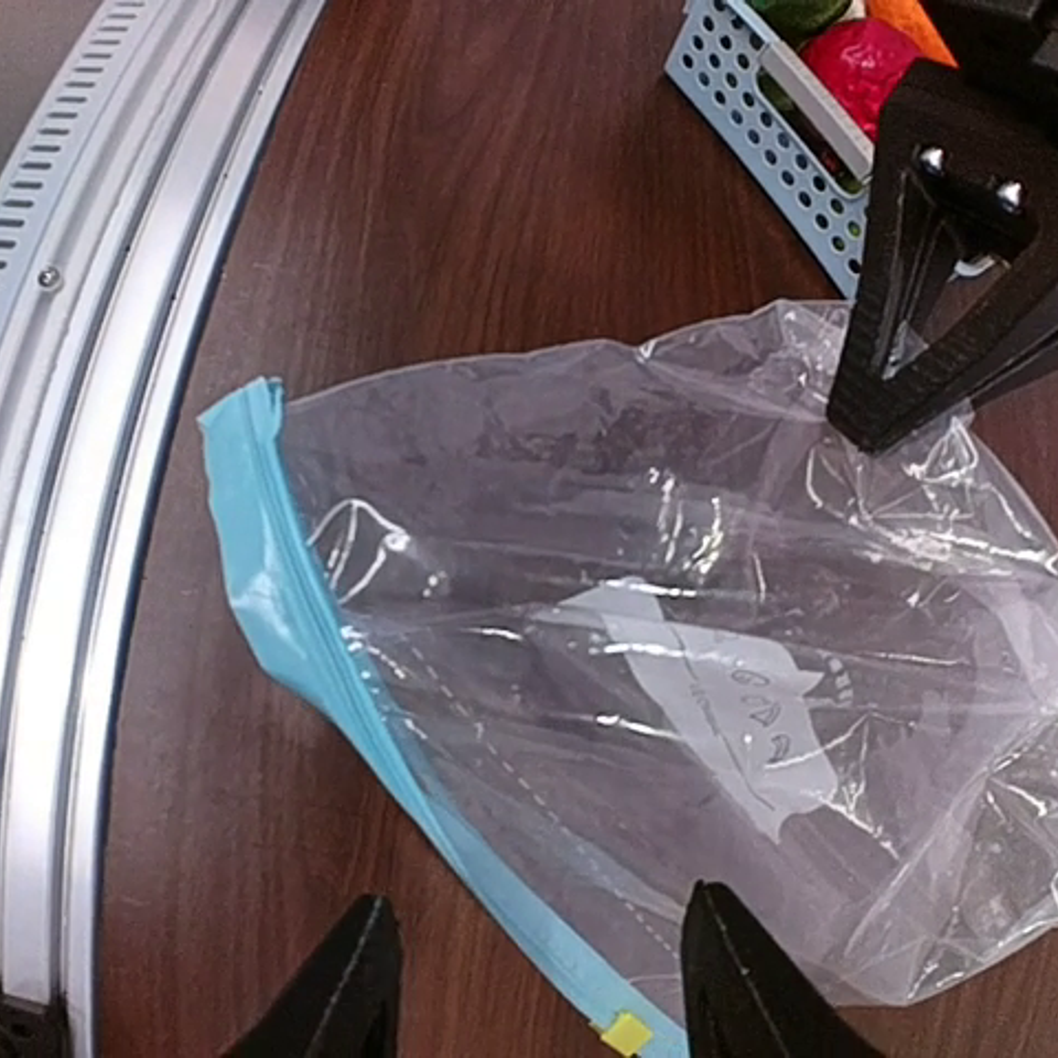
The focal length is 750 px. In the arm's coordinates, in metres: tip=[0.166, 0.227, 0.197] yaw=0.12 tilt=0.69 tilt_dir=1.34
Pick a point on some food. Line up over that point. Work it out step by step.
Food: pixel (862, 56)
Where the gripper would land: (405, 779)
Offset right in the image ≈ 0.185 m
Offset up in the image ≈ 0.304 m
Image right, in the arm's axes = (cos(yaw), sin(yaw)) = (cos(0.12), sin(0.12)) = (0.993, 0.120)
Image up, in the arm's axes = (-sin(yaw), cos(yaw)) = (-0.120, 0.993)
Move = offset right × image right + offset up × image up = 0.185 × (0.993, 0.120) + 0.304 × (-0.120, 0.993) = (0.147, 0.324) m
New position = tip + move = (0.166, 0.227) + (0.147, 0.324) = (0.313, 0.551) m
Distance to move = √(0.147² + 0.324²) = 0.356 m
Already lined up (within 0.02 m)? 0.356 ≥ 0.02, so no
